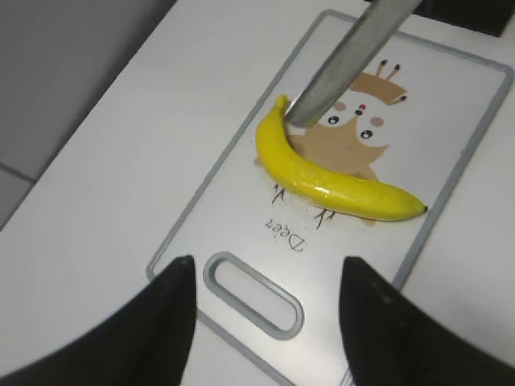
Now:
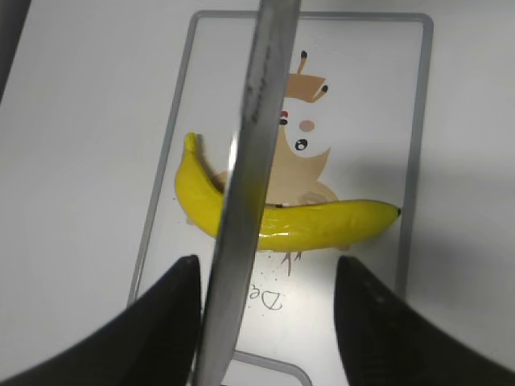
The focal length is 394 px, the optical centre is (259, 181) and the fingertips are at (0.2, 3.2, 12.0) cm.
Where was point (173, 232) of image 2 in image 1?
[240, 168]
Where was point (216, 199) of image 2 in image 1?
[285, 148]
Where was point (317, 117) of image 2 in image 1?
[388, 117]
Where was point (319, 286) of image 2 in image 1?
[337, 245]
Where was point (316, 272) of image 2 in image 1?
[339, 234]
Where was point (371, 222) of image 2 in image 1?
[399, 207]
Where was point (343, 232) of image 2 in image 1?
[373, 205]
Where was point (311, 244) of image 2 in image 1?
[343, 206]
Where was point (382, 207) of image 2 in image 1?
[412, 200]
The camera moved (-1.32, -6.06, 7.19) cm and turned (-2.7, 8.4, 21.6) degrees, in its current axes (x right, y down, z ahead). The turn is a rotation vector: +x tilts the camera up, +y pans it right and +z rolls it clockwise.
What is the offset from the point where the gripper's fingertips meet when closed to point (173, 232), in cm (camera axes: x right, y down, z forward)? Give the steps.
Match in image 1: (240, 168)
Lens distortion: small
Corrected for the turn = (240, 168) rotated by (2.7, -8.4, -21.6) degrees = (175, 168)
Parallax in y = 168 - 232 = -64 px
Pixels from centre = 168 - 181 = -13 px
Depth = (focal length * move down - pixels from centre * move ahead) / parallax = (394 * (-6.06) - (-13) * 7.19) / (-64) = (-2387.64 - (-93.47)) / (-64) = -2294.17 / (-64) = 35.8 cm
Right of the camera = (x - centre x) * depth / focal length = (173 - 259) * 35.8 / 394 = -7.8 cm
Down from the camera = (y - centre y) * depth / focal length = (232 - 181) * 35.8 / 394 = 4.6 cm
From the fingertips = (right, down, depth) - fingertips = (-7.8, 4.6, 35.8) - (0.2, 3.2, 12.0) = (-8.0, 1.4, 23.8) cm
If I closed now, would that point be between the fingertips? no
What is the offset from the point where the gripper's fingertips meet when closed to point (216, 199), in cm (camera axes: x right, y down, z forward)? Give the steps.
Match in image 1: (285, 148)
Lens distortion: small
Corrected for the turn = (285, 148) rotated by (2.7, -8.4, -21.6) degrees = (211, 133)
Parallax in y = 133 - 199 = -66 px
Pixels from centre = 133 - 181 = -48 px
Depth = (focal length * move down - pixels from centre * move ahead) / parallax = (394 * (-6.06) - (-48) * 7.19) / (-66) = (-2387.64 - (-345.12)) / (-66) = -2042.52 / (-66) = 30.9 cm
Right of the camera = (x - centre x) * depth / focal length = (216 - 259) * 30.9 / 394 = -3.4 cm
Down from the camera = (y - centre y) * depth / focal length = (199 - 181) * 30.9 / 394 = 1.4 cm
From the fingertips = (right, down, depth) - fingertips = (-3.4, 1.4, 30.9) - (0.2, 3.2, 12.0) = (-3.6, -1.8, 18.9) cm
If I closed now, would that point be between the fingertips? no
